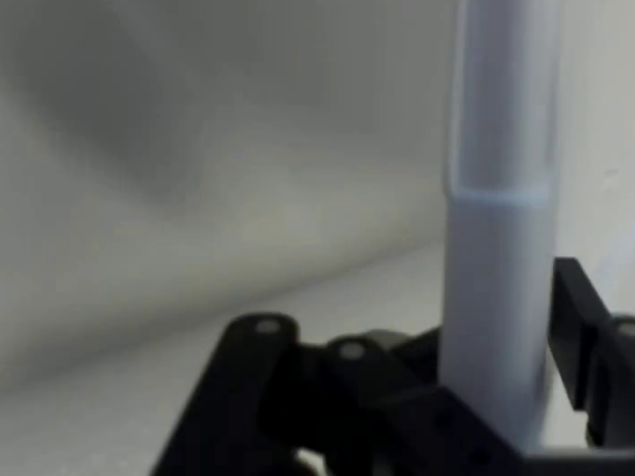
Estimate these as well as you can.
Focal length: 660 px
Q1. Between the spot at pixel (91,235) and the spot at pixel (444,400), which is at greater depth?
A1. the spot at pixel (91,235)

Q2. Which one's nearer, the spot at pixel (339,139) or the spot at pixel (259,45)?
A2. the spot at pixel (259,45)

Q3. Report the depth value at the spot at pixel (446,474).
A3. 8.1 cm

Q4. How far is the spot at pixel (49,441) from me, looking through this camera?
A4. 17.8 cm

Q5. How far is the spot at pixel (511,287) from where the picture was taken?
A5. 11.6 cm

Q6. Let me check the distance from the spot at pixel (49,441) to the spot at pixel (339,139).
A6. 11.2 cm

